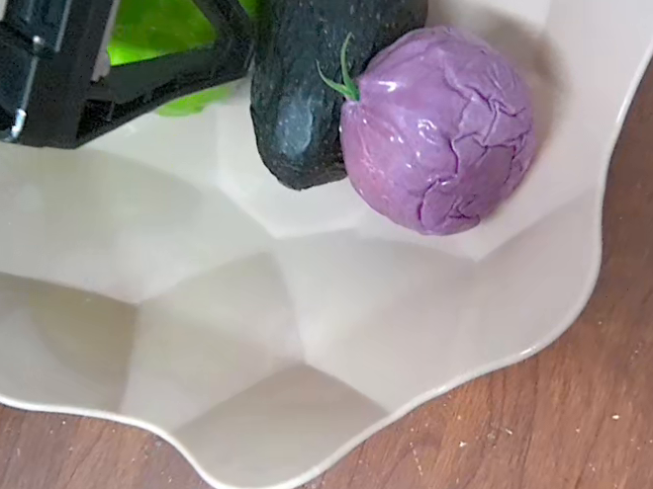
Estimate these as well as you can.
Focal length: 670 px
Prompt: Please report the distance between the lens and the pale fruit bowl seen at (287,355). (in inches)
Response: About 9.4 in.

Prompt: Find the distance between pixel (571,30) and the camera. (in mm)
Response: It's roughly 214 mm from the lens.

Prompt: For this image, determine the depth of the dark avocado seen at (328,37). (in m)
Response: 0.225 m or so.

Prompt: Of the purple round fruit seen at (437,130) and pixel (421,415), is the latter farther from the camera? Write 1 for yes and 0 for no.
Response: 1

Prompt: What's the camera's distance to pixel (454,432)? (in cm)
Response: Roughly 23.7 cm.

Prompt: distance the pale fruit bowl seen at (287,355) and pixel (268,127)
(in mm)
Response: Looks like 74 mm.

